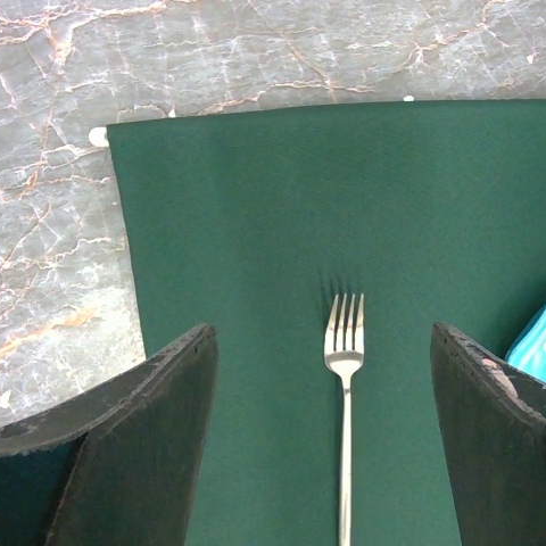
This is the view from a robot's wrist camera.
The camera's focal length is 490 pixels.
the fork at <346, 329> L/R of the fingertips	right
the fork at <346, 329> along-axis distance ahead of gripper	3.9 in
